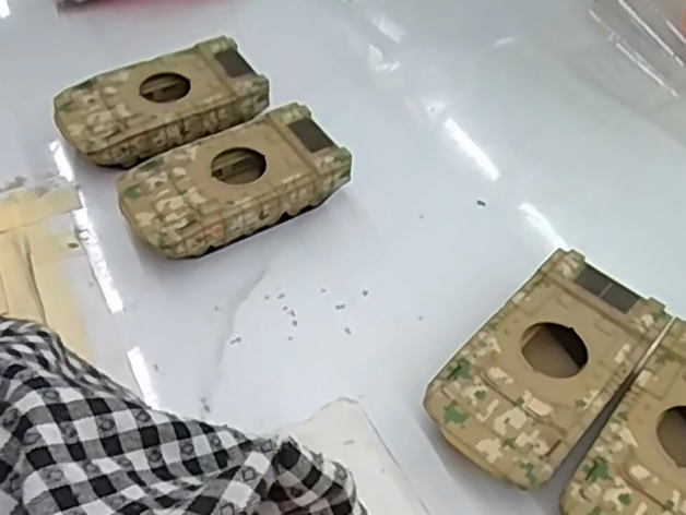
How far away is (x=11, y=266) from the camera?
1.002 ft

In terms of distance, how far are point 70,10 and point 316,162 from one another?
0.217 m

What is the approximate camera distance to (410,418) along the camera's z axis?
0.267 meters

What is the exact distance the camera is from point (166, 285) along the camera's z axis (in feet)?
0.997

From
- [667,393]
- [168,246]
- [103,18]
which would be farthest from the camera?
[103,18]

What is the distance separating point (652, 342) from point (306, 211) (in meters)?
0.157

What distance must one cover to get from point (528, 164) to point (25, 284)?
247 millimetres

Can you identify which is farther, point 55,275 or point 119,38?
point 119,38

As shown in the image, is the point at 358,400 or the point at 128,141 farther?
the point at 128,141

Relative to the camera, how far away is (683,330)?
0.872 ft

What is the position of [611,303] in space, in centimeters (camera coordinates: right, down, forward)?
(10.3, 1.8, 27.3)

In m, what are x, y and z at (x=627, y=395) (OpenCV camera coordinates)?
(0.100, 0.048, 0.250)

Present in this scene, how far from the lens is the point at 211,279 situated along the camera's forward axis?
30.5cm

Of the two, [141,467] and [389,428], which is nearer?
[141,467]

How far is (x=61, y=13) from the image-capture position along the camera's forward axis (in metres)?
0.425

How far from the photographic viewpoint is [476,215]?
0.336 m

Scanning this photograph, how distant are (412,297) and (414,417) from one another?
2.18 inches

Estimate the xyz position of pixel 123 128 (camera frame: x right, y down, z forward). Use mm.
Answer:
(-101, -60, 328)

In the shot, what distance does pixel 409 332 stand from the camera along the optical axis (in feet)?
0.955

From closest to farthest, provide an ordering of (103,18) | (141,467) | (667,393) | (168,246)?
(141,467) < (667,393) < (168,246) < (103,18)

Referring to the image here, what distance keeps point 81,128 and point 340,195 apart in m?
0.125

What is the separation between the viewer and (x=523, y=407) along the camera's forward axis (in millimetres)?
244

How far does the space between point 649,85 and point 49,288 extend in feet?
1.085
